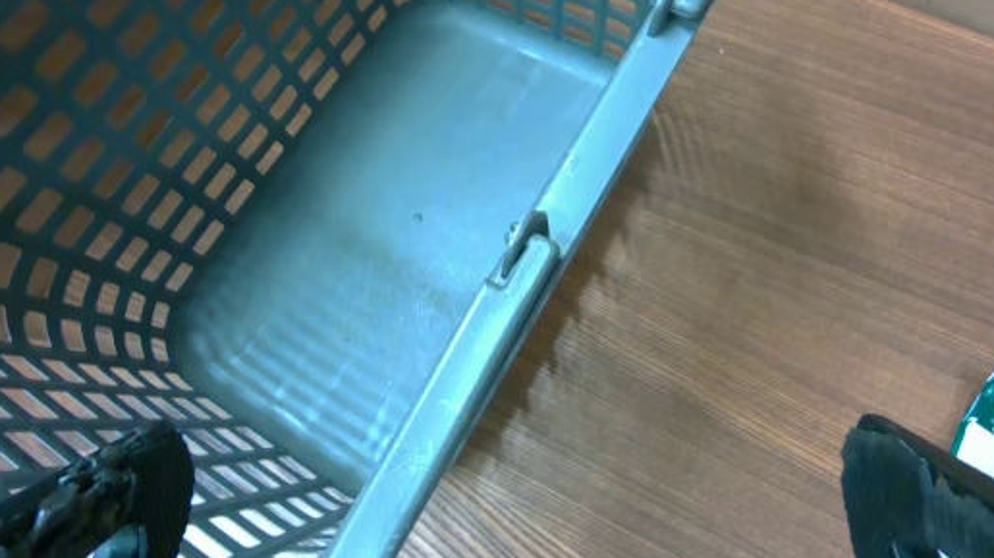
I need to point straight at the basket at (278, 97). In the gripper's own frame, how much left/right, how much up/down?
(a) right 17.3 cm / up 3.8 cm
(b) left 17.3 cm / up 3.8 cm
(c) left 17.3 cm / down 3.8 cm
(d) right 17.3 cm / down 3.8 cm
c
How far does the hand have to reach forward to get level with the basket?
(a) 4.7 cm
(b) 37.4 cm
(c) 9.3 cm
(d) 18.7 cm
b
